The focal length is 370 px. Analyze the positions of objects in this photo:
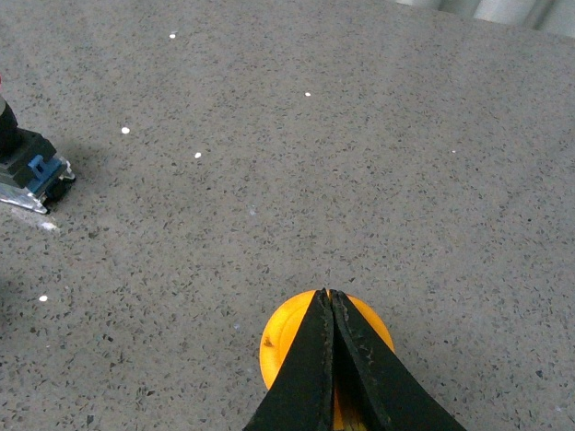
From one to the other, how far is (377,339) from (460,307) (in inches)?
5.52

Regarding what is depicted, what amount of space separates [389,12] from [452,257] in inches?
10.79

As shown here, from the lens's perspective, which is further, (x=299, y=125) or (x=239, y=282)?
(x=299, y=125)

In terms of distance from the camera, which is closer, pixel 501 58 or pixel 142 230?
pixel 142 230

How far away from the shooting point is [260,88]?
290 millimetres

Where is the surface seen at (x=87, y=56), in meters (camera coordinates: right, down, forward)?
(-0.169, -0.134, 0.307)

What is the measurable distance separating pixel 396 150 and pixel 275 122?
0.088 metres

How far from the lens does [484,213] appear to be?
231 millimetres

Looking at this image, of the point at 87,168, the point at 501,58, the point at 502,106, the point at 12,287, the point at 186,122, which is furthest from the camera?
the point at 501,58

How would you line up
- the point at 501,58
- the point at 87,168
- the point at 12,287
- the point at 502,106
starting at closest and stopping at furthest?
the point at 12,287 → the point at 87,168 → the point at 502,106 → the point at 501,58

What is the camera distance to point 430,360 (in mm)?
178

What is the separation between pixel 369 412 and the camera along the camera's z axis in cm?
6.3

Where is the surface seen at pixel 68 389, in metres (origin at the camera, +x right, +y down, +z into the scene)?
(-0.099, 0.079, 0.164)

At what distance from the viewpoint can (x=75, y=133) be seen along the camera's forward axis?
0.834ft

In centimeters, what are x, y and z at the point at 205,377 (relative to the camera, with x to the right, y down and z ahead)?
(-3.8, 7.5, 16.9)

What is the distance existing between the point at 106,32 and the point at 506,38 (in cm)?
37.0

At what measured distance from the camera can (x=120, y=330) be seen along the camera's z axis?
179 mm

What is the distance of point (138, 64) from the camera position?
30.3cm

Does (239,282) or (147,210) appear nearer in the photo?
(239,282)

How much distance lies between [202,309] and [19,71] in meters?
0.260

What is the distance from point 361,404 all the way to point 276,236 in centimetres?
15.0

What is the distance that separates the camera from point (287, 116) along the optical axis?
273 millimetres

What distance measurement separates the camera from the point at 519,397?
170mm
